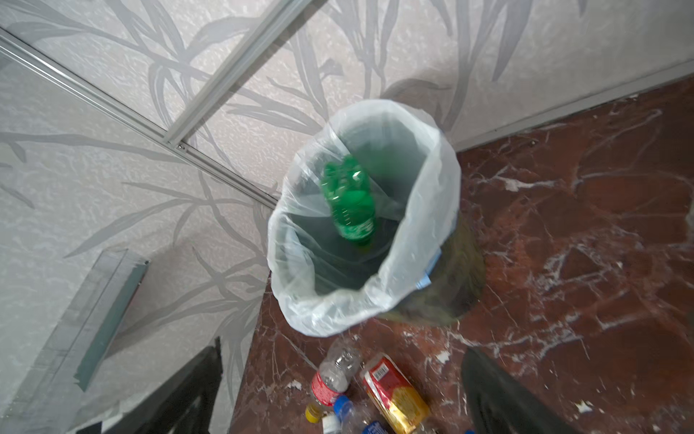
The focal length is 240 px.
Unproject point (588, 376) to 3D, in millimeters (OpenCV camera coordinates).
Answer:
(292, 172, 285)

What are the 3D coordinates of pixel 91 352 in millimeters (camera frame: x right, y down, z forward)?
(-525, 265, 517)

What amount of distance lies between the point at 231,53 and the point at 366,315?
0.457 metres

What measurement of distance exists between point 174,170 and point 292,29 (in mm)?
517

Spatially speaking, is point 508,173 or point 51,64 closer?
point 508,173

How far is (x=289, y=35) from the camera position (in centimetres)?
41.6

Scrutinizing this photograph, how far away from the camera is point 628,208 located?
318mm

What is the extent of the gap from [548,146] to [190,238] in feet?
2.780

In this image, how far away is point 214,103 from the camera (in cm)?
56.4

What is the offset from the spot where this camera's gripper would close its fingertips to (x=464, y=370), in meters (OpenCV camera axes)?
(0.049, 0.003, -0.002)

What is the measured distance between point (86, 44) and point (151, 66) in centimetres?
11.7

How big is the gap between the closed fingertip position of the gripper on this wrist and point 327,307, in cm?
13.3

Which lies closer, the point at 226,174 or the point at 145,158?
the point at 145,158

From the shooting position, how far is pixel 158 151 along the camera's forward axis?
67.7 centimetres

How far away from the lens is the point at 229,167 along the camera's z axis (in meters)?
0.771

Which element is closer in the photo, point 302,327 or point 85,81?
point 302,327

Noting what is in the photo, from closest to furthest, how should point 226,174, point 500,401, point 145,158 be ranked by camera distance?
point 500,401
point 145,158
point 226,174

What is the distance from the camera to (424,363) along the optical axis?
401 mm

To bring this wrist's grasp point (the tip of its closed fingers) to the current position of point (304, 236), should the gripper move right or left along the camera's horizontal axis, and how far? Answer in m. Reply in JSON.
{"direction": "left", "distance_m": 0.049}

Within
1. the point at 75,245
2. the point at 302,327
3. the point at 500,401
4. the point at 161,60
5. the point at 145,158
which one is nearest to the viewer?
the point at 500,401

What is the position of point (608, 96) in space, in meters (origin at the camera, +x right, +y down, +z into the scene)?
(0.424, -0.180, 0.384)

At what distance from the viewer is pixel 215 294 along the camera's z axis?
2.396 ft

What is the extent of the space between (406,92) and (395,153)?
20.0 cm

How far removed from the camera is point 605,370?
0.279 metres

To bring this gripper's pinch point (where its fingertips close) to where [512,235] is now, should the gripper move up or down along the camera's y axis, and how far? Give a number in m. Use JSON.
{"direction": "up", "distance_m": 0.025}

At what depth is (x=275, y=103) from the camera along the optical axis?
1.773 ft

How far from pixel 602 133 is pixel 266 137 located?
64.6 cm
